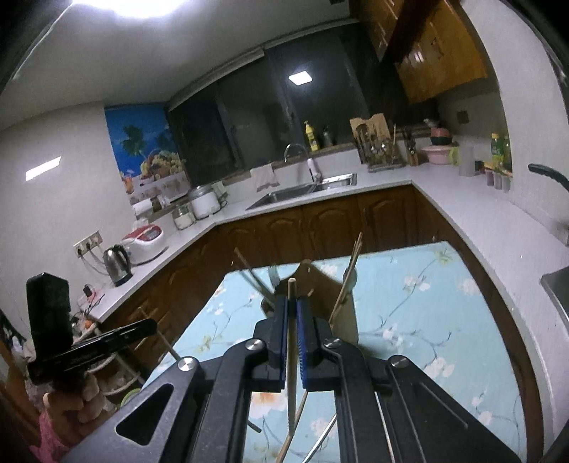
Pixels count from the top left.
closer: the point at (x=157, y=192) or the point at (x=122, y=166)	point at (x=122, y=166)
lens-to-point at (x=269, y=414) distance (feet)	1.0
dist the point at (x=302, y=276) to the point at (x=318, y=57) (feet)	6.7
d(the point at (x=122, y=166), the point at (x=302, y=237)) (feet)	5.7
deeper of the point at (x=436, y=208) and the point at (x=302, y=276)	point at (x=436, y=208)
